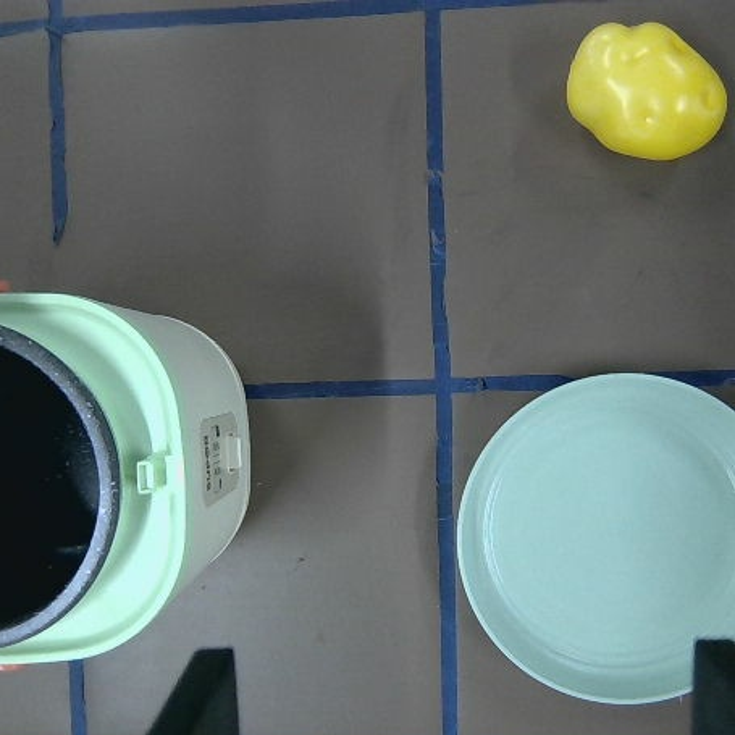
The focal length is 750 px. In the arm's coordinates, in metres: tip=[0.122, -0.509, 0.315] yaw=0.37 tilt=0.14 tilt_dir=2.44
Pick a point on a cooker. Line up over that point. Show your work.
Cooker: pixel (189, 451)
Going straight down, the gripper lands at: (458, 490)
Error right in the picture ≈ -0.120 m
Error up in the picture ≈ 0.036 m
Picture right, in the arm's axes = (cos(yaw), sin(yaw)) = (cos(0.37), sin(0.37)) = (0.932, 0.362)
Picture up, in the arm's axes = (-sin(yaw), cos(yaw)) = (-0.362, 0.932)
Move = error right · picture right + error up · picture up = -0.120 · (0.932, 0.362) + 0.036 · (-0.362, 0.932) = (-0.125, -0.010) m
Goal = tip + move = (0.122, -0.509) + (-0.125, -0.010) = (-0.003, -0.519) m
Length of the move = √((-0.125)² + (-0.010)²) = 0.125 m
Already lined up (within 0.02 m)? 0.125 ≥ 0.02, so no
